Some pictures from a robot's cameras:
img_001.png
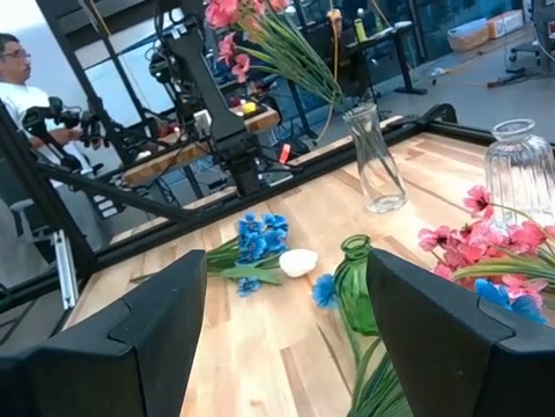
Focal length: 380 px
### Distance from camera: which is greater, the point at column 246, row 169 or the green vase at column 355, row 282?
the point at column 246, row 169

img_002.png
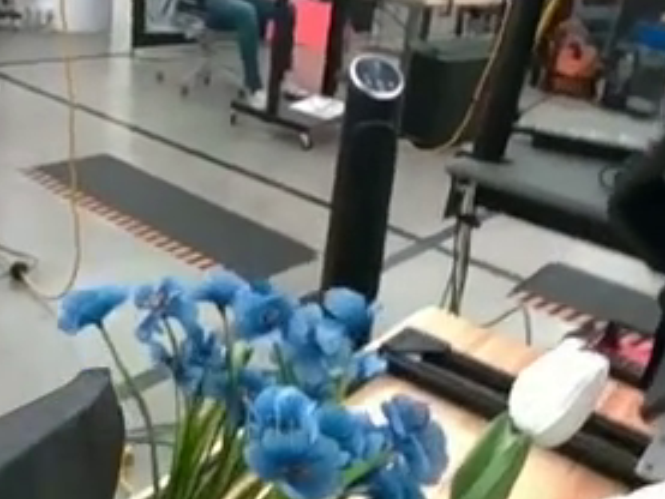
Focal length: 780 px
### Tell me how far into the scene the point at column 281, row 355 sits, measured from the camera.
13.9 inches

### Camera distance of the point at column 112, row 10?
222.2 inches

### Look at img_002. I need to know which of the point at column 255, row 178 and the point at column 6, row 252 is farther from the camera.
the point at column 255, row 178

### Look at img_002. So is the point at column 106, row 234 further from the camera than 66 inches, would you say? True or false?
true

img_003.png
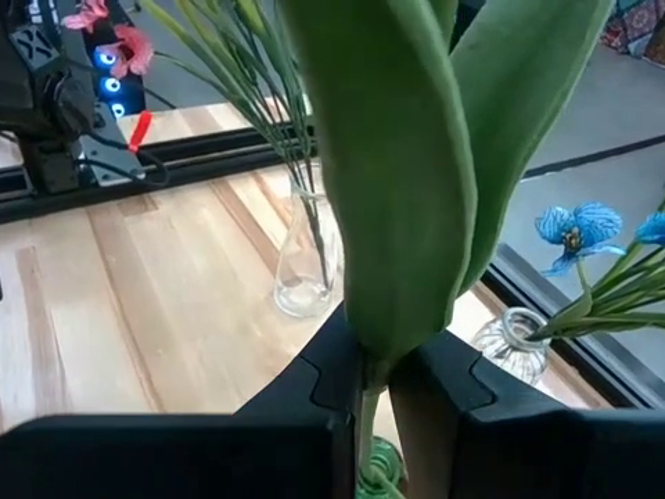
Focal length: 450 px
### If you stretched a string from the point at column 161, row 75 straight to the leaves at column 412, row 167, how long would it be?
108.2 inches

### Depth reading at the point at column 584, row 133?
109.7 inches

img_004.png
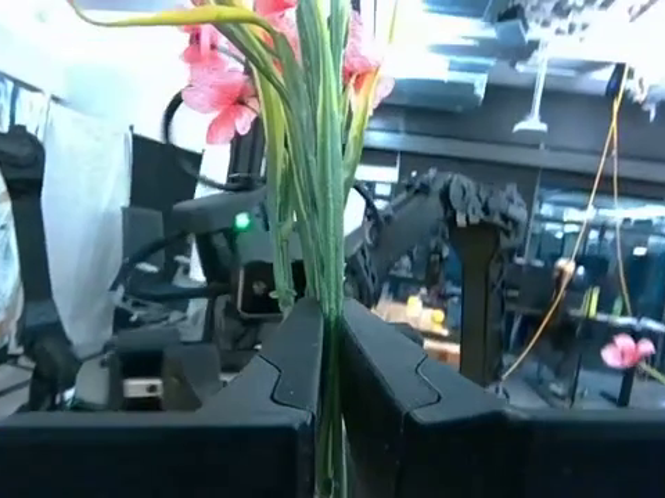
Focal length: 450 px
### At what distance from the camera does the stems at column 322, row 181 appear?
4.2 inches

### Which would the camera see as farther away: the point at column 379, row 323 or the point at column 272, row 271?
the point at column 272, row 271

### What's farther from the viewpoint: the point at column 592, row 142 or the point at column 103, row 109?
the point at column 592, row 142

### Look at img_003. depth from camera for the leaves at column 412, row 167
2.8 inches

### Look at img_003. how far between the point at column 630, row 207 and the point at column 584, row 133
29.3 inches

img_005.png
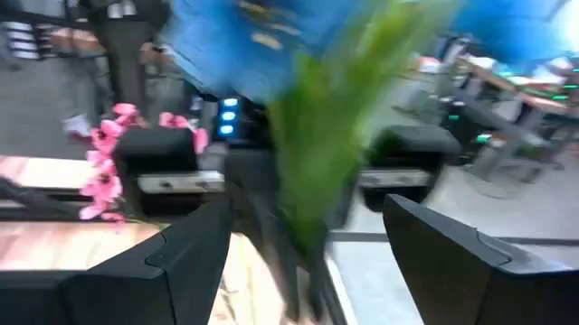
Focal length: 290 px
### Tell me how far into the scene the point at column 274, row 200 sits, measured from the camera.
5.8 inches

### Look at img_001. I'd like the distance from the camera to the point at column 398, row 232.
16.4 inches

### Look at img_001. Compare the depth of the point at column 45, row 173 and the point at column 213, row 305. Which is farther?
the point at column 45, row 173

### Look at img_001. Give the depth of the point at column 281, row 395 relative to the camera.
11.3 inches

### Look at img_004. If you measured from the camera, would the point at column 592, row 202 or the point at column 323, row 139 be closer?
the point at column 323, row 139

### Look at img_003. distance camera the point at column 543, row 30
2.9 inches

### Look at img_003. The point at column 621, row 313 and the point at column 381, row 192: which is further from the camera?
the point at column 621, row 313

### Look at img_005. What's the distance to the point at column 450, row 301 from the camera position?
2.8 inches

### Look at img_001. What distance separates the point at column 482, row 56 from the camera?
146.0 inches

